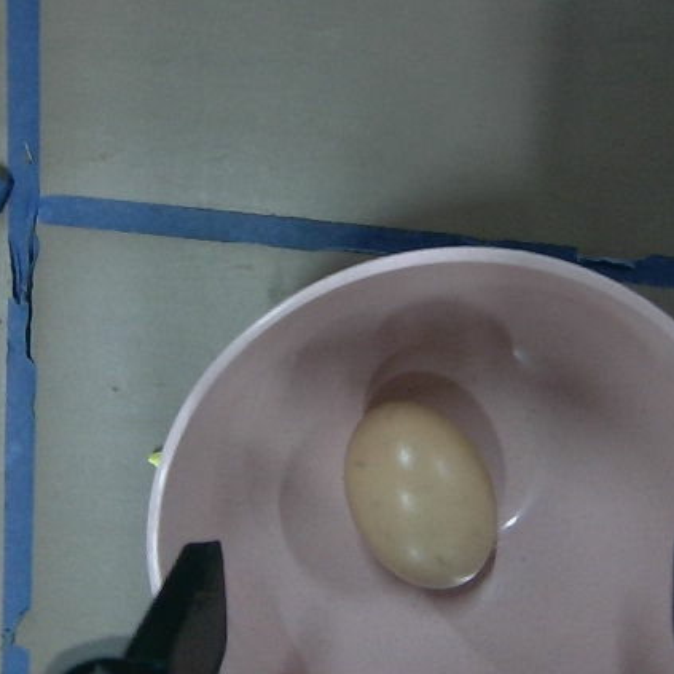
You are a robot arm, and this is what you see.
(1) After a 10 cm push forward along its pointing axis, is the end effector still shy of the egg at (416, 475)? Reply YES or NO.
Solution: NO
